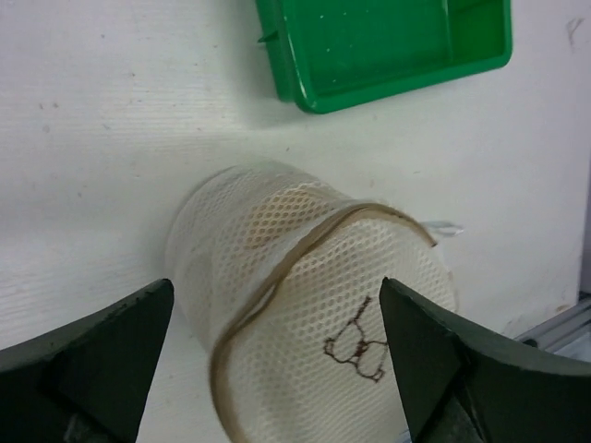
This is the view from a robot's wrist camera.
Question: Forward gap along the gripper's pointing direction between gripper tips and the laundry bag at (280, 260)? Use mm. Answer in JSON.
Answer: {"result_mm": 18}

